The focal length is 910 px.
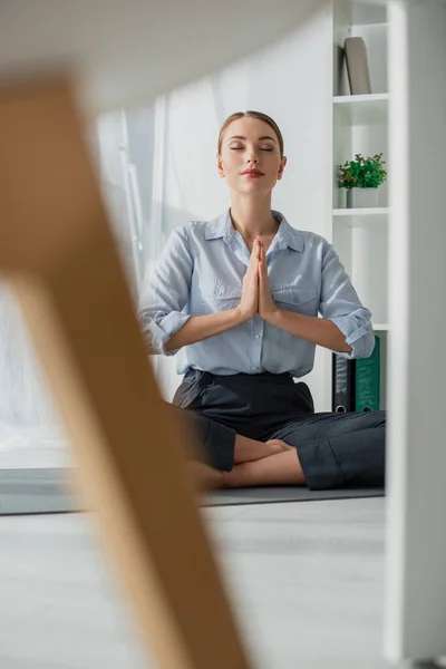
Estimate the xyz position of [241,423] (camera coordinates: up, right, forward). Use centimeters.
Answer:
(-20, 4, 211)

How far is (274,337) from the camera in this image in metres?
2.23

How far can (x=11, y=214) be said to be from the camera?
0.29 metres

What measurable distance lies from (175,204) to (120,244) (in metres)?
3.16

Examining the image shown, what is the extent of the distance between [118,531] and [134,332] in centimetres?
7

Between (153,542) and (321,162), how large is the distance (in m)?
3.01

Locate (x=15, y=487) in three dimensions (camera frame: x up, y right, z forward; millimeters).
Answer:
(-328, -446, 1959)

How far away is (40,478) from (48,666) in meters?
1.41

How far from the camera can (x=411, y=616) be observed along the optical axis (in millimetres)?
689

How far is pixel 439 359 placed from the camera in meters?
0.67

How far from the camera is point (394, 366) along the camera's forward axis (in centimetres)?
67

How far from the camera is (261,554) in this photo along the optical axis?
49.1 inches

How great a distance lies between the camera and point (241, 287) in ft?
7.44

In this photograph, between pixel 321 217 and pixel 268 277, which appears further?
pixel 321 217

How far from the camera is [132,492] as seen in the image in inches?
12.9

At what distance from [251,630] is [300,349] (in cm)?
142

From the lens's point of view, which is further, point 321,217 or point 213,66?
point 321,217

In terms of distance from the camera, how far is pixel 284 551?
4.17 feet

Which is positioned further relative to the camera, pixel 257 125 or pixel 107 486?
pixel 257 125

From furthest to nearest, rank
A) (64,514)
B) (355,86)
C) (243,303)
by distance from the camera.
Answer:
1. (355,86)
2. (243,303)
3. (64,514)

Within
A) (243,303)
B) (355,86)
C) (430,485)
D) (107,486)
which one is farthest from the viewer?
(355,86)

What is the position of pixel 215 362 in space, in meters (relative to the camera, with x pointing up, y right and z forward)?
(-0.07, -0.02, 2.18)

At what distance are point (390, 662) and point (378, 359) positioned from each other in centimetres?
222
